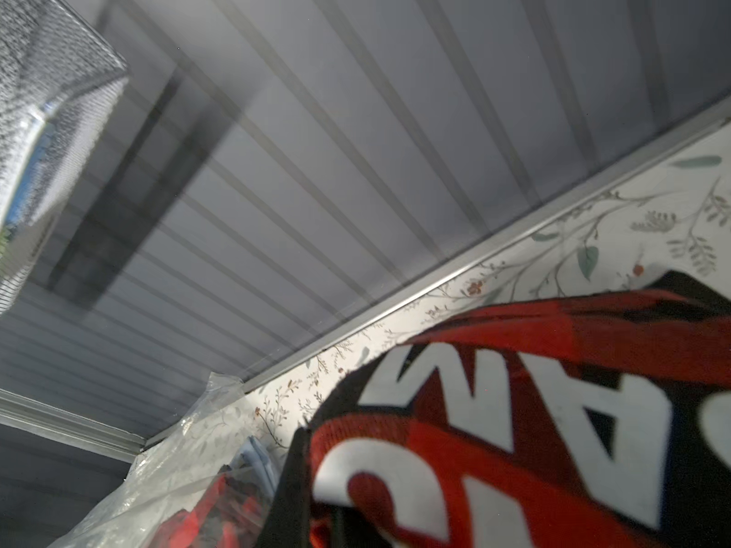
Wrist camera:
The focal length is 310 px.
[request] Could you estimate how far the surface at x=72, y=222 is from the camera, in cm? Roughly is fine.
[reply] 33 centimetres.
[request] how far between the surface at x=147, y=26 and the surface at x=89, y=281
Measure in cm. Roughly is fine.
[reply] 34 centimetres.
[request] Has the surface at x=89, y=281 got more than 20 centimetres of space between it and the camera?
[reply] Yes.
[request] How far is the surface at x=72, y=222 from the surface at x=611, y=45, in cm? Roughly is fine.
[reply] 57 centimetres.
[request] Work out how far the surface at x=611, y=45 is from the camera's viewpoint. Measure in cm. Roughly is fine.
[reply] 28 centimetres.
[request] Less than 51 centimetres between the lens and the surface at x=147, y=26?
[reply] Yes.
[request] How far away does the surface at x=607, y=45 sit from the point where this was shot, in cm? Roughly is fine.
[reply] 28 centimetres.
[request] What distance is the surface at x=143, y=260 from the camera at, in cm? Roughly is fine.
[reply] 37 centimetres.
